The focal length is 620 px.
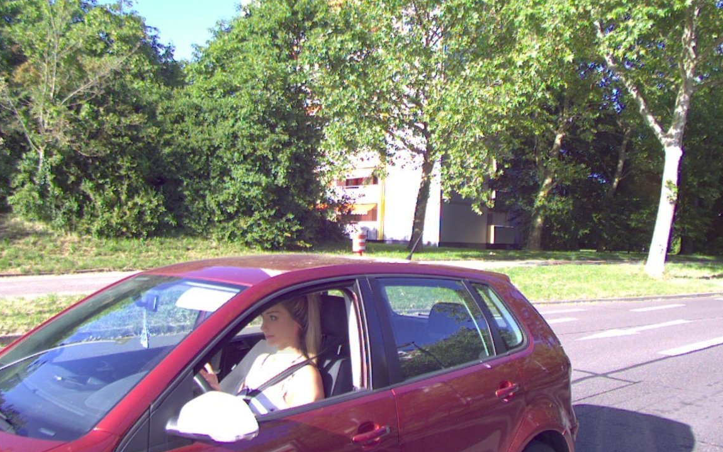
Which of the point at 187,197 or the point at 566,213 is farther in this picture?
the point at 566,213

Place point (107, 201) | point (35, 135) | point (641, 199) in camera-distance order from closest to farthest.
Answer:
point (35, 135) → point (107, 201) → point (641, 199)

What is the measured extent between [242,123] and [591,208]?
26.7 metres

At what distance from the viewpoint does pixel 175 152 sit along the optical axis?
70.7 feet

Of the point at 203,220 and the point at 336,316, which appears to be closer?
the point at 336,316

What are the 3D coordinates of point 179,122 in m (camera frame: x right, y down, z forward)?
(-6.67, -3.65, 22.41)

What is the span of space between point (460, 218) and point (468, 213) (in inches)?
45.8

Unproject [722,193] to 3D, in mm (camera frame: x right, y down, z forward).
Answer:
(23479, -2000, 43419)

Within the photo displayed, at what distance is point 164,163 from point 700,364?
17.5 m

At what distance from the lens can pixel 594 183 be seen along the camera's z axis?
135ft

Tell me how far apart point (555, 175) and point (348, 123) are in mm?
18455

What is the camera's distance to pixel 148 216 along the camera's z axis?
1988cm

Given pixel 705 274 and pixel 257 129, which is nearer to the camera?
pixel 257 129

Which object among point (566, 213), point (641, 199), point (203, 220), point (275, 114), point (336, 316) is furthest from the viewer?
point (641, 199)

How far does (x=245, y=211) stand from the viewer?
72.8ft

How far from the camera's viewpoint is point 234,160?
22047 millimetres

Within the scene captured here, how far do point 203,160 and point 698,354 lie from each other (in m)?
16.7

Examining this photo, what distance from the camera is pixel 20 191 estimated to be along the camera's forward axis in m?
18.2

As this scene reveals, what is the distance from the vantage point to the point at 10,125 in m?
18.9

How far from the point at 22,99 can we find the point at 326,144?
10337 millimetres

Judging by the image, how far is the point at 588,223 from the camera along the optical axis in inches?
1573

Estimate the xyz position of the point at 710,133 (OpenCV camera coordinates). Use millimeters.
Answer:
(27677, -7034, 52853)

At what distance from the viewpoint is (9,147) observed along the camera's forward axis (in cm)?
1923
